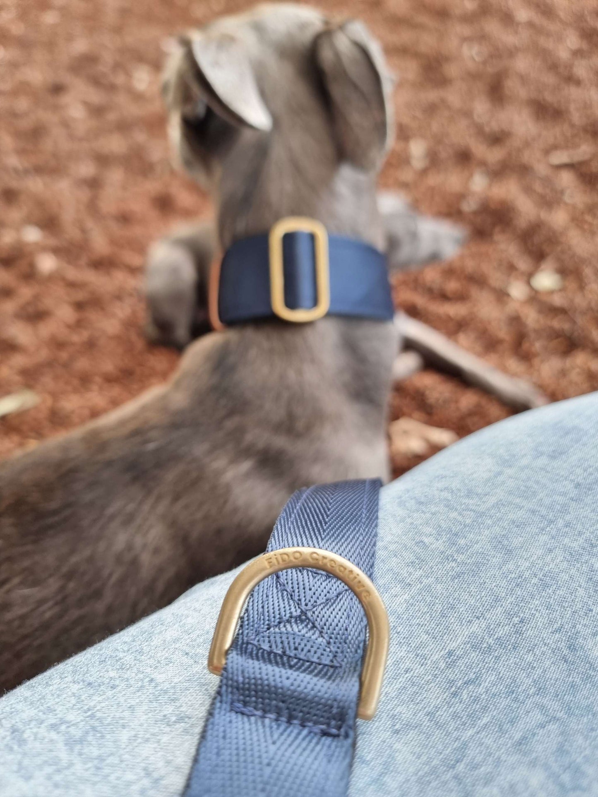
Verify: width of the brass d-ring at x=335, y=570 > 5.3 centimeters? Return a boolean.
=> false
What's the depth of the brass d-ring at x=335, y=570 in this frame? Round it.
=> ~19 centimeters
